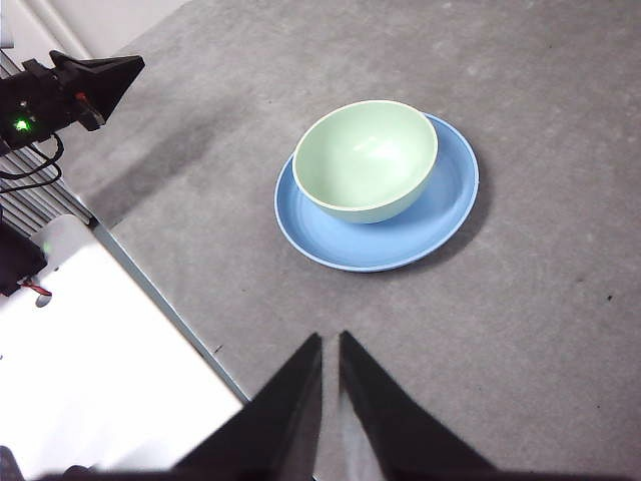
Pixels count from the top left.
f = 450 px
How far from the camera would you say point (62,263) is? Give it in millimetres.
507 millimetres
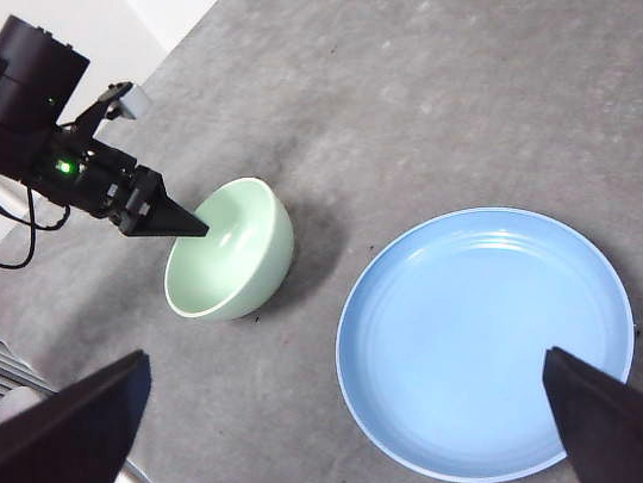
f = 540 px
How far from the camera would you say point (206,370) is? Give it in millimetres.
474 millimetres
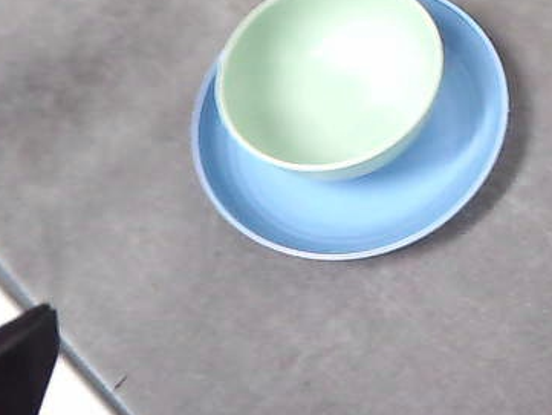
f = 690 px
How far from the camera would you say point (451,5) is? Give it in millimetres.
425 millimetres
